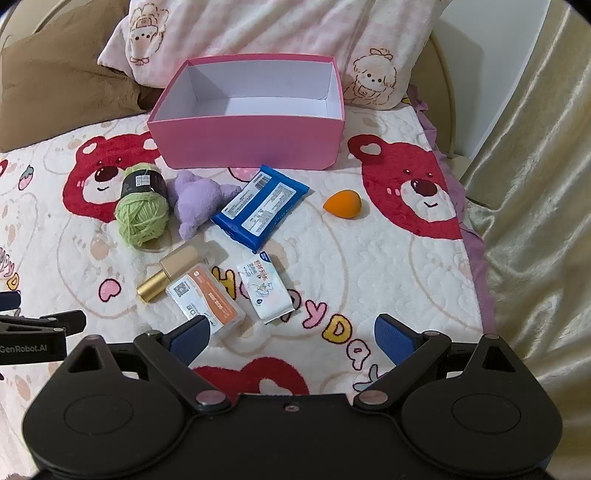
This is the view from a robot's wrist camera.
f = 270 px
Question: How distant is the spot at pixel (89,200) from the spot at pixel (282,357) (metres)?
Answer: 0.420 metres

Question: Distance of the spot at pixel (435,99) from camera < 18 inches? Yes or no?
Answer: no

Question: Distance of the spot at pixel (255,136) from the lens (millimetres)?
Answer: 354 millimetres

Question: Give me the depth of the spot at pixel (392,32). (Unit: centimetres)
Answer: 36.7 centimetres

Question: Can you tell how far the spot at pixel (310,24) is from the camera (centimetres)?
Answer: 37.4 centimetres

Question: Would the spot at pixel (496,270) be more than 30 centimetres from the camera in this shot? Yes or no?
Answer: yes

